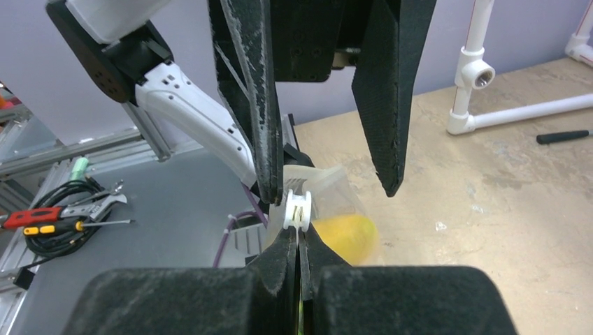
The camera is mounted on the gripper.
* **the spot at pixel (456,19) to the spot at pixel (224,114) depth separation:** 21.6 cm
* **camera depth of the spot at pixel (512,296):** 38.7 cm
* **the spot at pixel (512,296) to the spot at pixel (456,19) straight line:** 53.5 cm
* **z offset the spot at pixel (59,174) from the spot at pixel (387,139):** 59.1 cm
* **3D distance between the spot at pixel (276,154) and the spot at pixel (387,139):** 4.3 cm
